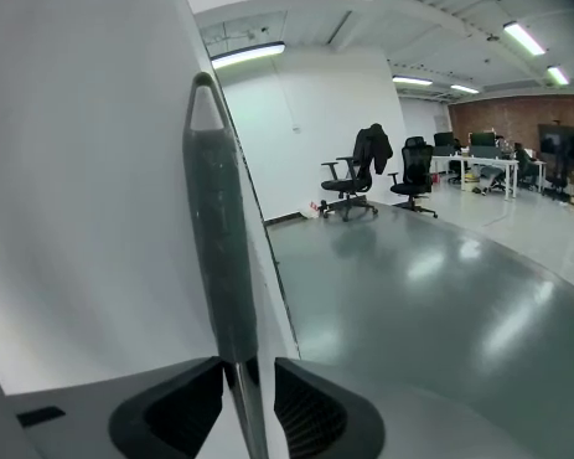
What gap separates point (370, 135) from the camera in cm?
229.3

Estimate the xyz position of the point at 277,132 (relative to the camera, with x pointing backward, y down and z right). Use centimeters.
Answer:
(-268.0, -143.1, -10.5)

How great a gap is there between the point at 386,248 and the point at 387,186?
198.6 centimetres

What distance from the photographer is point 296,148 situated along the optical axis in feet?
9.19

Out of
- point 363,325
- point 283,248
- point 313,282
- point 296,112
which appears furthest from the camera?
point 296,112

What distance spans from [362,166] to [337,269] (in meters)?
1.61

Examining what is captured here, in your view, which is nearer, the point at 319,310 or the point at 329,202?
the point at 319,310

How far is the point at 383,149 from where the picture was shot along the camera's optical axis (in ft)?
7.59

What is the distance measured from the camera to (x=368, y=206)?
254.9cm

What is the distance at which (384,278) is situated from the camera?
1197mm

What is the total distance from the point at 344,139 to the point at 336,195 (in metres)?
0.88

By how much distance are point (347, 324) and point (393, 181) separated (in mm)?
2901

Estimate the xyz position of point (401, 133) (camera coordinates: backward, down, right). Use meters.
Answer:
(-3.083, -1.726, 2.030)

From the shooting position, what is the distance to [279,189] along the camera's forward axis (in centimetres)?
289.7

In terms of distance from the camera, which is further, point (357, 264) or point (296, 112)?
point (296, 112)

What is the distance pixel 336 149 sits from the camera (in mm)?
2920

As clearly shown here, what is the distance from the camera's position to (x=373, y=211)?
8.303ft

